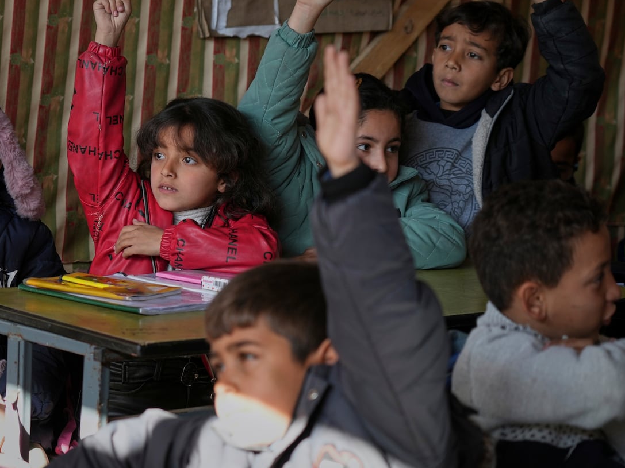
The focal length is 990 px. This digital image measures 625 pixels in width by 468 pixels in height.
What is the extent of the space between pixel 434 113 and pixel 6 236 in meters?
1.65

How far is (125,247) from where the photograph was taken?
9.84ft

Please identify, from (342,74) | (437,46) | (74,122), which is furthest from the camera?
(437,46)

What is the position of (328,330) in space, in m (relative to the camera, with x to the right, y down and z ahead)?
(0.02, 0.14, 1.47)

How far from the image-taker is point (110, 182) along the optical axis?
122 inches

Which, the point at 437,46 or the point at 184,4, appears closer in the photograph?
the point at 437,46

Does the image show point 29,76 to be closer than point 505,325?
No

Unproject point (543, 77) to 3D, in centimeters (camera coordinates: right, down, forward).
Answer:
(81, -55, 351)

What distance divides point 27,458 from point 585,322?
1.29 meters

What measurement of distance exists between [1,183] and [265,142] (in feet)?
2.91

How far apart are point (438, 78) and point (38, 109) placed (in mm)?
1715

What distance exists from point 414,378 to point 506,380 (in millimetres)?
383

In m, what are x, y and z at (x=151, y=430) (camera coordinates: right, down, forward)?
(-0.27, 0.33, 1.68)

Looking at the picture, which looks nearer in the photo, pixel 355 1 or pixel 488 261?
pixel 488 261

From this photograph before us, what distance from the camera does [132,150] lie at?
4.50 m

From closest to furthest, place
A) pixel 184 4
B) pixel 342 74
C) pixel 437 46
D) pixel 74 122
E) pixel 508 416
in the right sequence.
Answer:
pixel 342 74 → pixel 508 416 → pixel 74 122 → pixel 437 46 → pixel 184 4

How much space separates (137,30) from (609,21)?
286 centimetres

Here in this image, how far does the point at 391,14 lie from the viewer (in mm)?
4938

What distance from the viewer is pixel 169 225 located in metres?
3.13

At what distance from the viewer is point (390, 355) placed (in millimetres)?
1415

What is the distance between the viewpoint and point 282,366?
1528 millimetres

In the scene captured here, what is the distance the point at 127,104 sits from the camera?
4388 millimetres

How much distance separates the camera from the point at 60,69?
13.8ft
